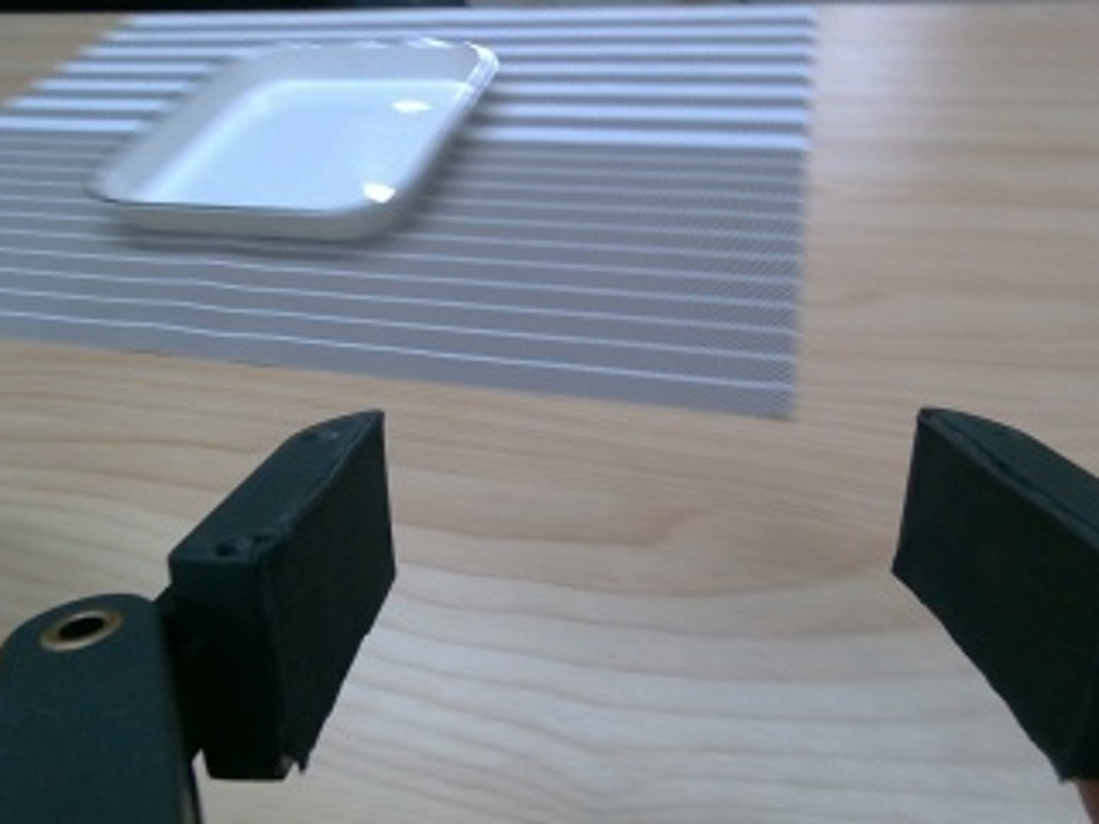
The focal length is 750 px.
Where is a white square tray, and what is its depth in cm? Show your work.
Position in the image: (297, 135)
Edge pixels: (119, 153), (456, 135)
Size in pixels = √((456 - 119)² + (153 - 135)²) = 337 px
Real size ≈ 15.5 cm
Distance from the camera = focal length × real size / size in pixels = 750 × 15.5 / 337 = 34.5 cm
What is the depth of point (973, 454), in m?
0.083
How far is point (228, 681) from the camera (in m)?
0.068
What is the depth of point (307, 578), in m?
0.073
